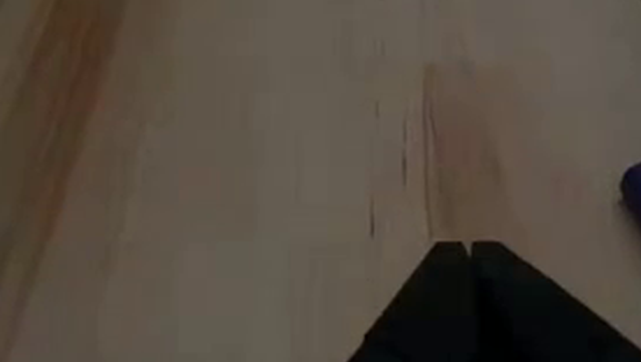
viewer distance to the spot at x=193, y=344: 200 mm.
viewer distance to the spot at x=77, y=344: 203 mm.
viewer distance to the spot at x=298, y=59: 268 mm.
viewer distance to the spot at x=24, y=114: 259 mm.
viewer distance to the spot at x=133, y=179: 237 mm.
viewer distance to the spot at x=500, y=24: 273 mm.
